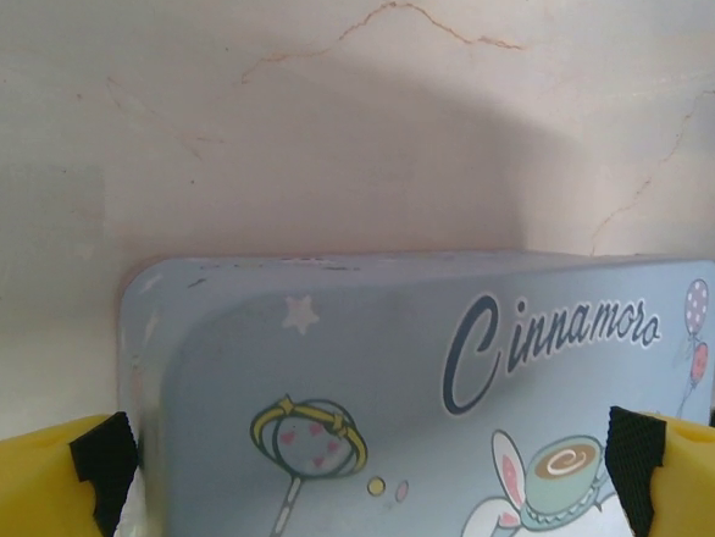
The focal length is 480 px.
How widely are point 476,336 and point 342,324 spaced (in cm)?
3.2

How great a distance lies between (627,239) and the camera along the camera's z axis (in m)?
0.263

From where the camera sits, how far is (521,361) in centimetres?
10.7

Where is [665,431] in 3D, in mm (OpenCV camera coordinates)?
(51, 27, 79)

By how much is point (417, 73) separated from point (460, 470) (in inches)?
5.30

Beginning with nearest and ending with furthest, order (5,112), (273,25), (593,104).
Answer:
1. (5,112)
2. (273,25)
3. (593,104)

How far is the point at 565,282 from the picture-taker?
0.381 ft

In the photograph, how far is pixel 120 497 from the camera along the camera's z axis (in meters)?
0.091

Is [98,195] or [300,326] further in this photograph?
[98,195]

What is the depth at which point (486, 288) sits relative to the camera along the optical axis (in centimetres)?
10.0

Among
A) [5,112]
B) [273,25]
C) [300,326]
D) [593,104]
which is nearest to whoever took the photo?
[300,326]

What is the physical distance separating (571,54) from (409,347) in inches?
7.70

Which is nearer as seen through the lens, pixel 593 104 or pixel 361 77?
pixel 361 77

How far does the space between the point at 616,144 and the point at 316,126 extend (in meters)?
0.177

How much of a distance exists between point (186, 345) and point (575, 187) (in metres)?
0.214

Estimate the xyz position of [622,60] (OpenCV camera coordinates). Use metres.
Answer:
(0.137, -0.107, 0.242)

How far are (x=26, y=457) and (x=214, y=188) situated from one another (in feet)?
0.275

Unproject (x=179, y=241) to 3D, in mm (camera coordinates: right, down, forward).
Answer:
(-50, -8, 135)

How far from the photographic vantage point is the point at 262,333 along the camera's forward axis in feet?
0.249

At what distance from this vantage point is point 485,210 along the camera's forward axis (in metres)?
0.199

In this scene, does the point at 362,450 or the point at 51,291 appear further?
the point at 51,291

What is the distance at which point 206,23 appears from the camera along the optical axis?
0.132 m

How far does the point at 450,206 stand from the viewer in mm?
189
